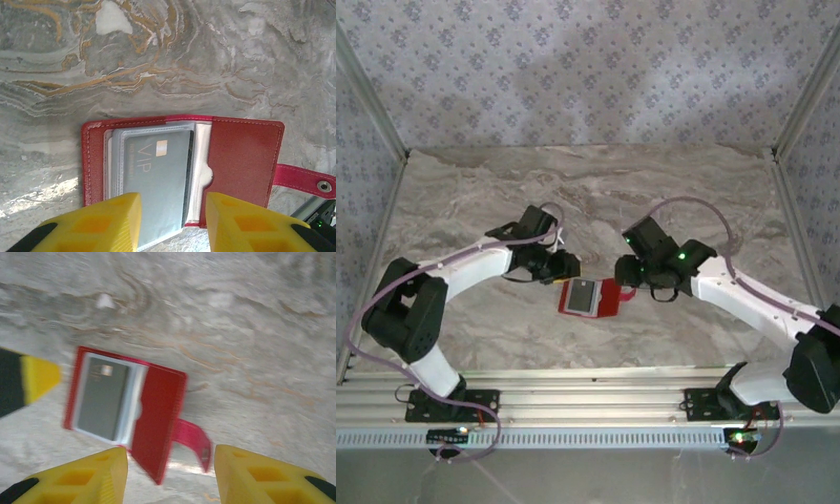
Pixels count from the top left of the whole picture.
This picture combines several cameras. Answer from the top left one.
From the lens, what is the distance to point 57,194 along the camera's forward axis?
0.122 m

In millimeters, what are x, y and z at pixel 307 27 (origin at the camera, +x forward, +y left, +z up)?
(231, -156, 113)

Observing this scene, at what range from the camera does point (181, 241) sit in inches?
7.78

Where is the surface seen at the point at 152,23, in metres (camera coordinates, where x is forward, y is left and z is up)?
(0.130, 0.012, 0.065)

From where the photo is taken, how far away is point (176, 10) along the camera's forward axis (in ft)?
0.449

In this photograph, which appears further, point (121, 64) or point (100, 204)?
point (121, 64)

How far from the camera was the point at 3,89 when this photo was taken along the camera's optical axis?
97mm

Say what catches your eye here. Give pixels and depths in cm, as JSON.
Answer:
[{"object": "credit card", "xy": [155, 178], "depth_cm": 14.4}, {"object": "pale pocket", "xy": [202, 152], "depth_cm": 16.5}, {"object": "marbled bench", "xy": [210, 52], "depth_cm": 16.2}, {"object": "card holder", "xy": [241, 157], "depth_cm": 16.7}]

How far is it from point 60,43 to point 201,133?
0.356 ft

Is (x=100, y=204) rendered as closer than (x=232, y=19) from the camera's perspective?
Yes

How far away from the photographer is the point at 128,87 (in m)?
0.131

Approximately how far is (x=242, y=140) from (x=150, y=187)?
8.1 cm

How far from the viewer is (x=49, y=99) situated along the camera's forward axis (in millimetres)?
109

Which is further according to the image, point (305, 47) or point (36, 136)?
point (305, 47)

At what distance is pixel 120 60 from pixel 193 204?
129 mm

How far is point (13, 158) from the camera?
10.6cm

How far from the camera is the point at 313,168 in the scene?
1.142 feet

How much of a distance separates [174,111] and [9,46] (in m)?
0.103
